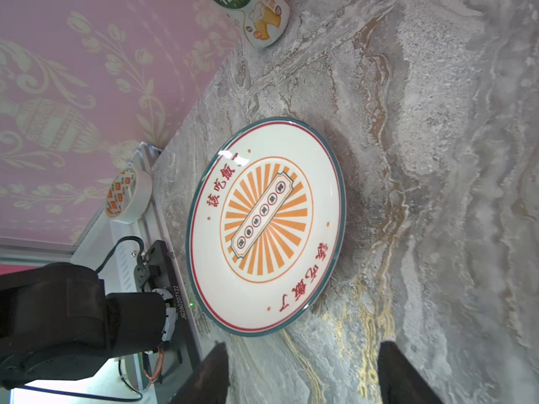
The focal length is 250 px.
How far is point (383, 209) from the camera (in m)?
0.20
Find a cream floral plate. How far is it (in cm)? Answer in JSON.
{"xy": [266, 219], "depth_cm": 25.9}
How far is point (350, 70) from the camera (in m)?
0.25
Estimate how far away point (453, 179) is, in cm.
18.2
